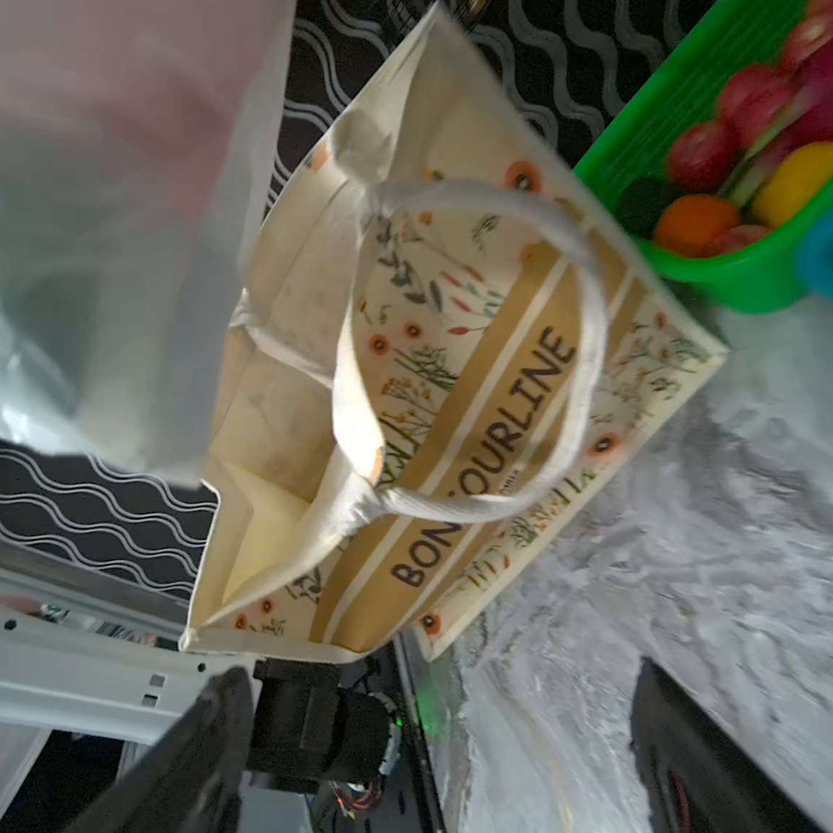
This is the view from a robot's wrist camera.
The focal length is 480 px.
### Please report the distance between the fingertips and the canvas tote at x=450, y=417. Roughly is fine. Say it as you would aloud.
twenty-four centimetres

